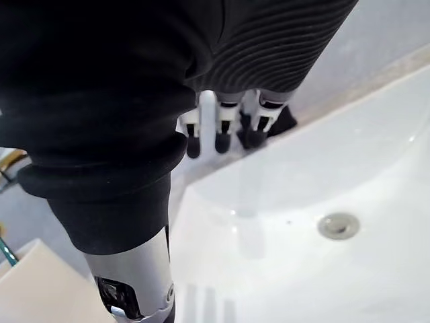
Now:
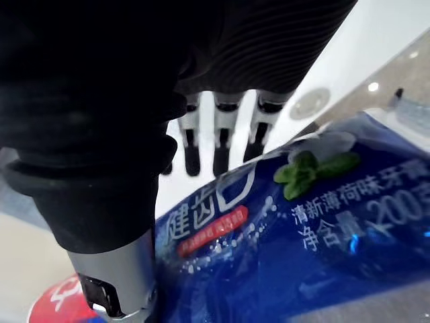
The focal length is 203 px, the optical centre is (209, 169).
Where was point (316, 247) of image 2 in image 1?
out of view
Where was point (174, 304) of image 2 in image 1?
out of view
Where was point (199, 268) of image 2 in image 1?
out of view
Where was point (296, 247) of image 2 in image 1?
out of view
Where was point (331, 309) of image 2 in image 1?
out of view
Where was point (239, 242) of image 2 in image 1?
out of view
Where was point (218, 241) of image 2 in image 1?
out of view
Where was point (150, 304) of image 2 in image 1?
on the gripper
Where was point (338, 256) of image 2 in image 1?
out of view
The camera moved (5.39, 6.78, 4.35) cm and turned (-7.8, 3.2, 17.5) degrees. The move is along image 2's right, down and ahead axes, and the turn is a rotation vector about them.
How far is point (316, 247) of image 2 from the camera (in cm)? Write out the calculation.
Match in image 1: out of view, so can't triangulate
Estimated depth ~ 6.2 cm
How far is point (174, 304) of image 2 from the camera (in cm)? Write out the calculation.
Match in image 1: out of view, so can't triangulate
Estimated depth ~ 7.6 cm
